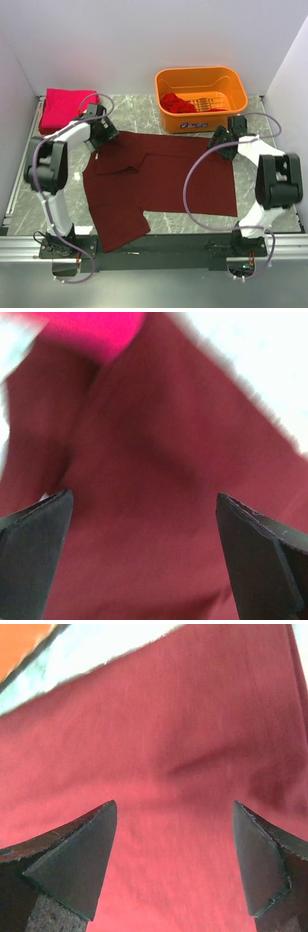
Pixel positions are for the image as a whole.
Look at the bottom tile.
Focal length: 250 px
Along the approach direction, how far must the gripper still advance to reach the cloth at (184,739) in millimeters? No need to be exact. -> 43
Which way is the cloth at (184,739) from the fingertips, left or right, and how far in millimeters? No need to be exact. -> 6 right
